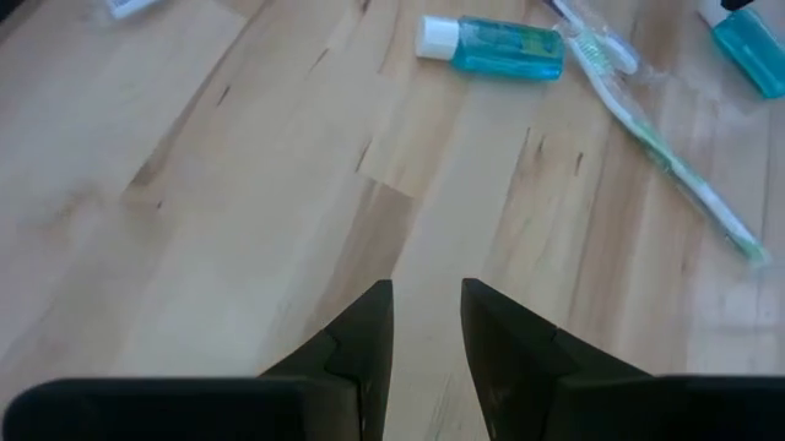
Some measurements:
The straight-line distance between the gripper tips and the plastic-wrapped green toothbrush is 234 millimetres.
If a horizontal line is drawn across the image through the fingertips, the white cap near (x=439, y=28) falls above it.
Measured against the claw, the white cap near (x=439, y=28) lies right.
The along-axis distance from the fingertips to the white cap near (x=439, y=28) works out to 156 millimetres.
